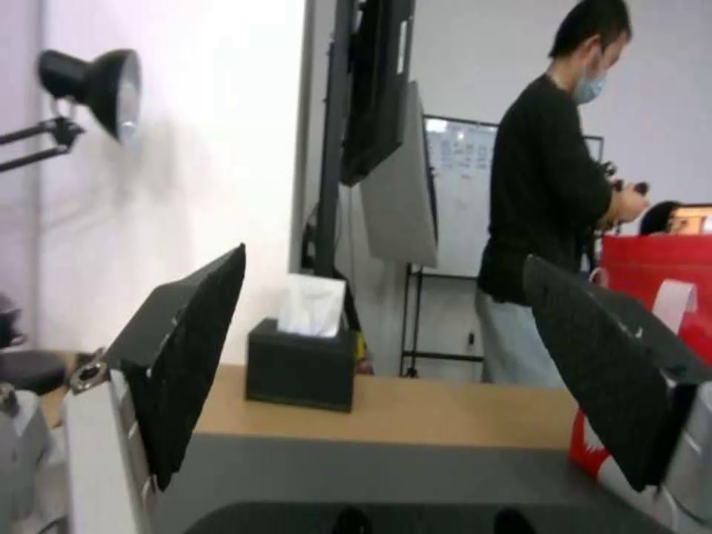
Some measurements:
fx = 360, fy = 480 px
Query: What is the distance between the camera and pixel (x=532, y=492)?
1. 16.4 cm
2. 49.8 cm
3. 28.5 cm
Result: 2
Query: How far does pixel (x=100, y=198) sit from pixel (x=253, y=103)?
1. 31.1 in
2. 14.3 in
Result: 2
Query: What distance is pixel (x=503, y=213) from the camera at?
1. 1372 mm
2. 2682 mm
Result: 1
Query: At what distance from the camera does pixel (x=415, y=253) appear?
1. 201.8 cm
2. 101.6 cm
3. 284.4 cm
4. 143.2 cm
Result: 1
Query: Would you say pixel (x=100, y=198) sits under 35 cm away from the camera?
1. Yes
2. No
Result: 2
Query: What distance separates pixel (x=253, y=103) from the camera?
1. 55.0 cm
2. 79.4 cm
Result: 2
